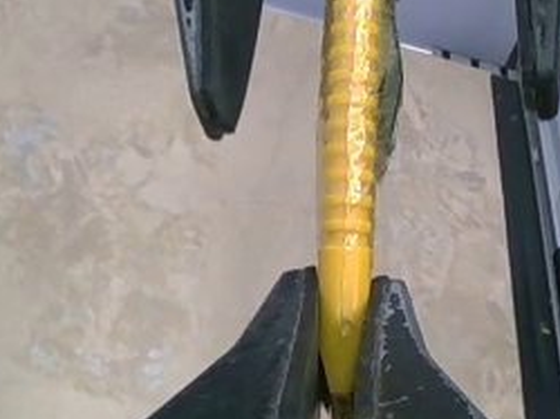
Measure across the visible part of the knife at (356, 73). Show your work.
True span ≈ 1.0 cm
Edge pixels: (321, 71), (386, 75)
Apparent span = √((386 − 321)² + (75 − 71)²) = 65 px
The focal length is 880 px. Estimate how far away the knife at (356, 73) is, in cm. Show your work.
Depth = focal length × true span / apparent span = 880 × 1.0 / 65 = 13.5 cm
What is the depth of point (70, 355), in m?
0.477
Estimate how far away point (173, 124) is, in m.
0.630
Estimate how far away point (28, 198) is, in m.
0.543
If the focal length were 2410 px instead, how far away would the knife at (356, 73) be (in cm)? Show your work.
Depth = focal length × true span / apparent span = 2410 × 1.0 / 65 = 37.1 cm
